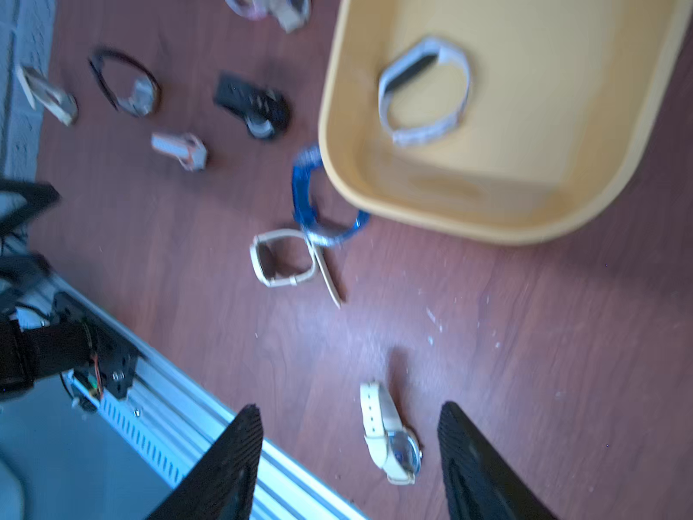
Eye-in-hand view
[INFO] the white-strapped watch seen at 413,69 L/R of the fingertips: right
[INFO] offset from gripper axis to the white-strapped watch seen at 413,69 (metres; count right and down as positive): [0.04, -0.11]
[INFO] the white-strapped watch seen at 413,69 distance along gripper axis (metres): 0.19
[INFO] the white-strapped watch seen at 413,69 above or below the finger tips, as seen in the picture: above
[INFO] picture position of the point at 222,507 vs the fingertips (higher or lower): lower
